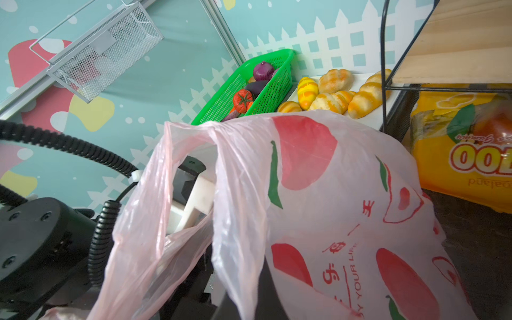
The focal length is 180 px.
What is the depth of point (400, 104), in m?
0.261
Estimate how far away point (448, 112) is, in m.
0.227
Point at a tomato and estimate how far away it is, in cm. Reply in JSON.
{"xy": [242, 99], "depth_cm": 60.6}
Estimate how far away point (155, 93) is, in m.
0.635
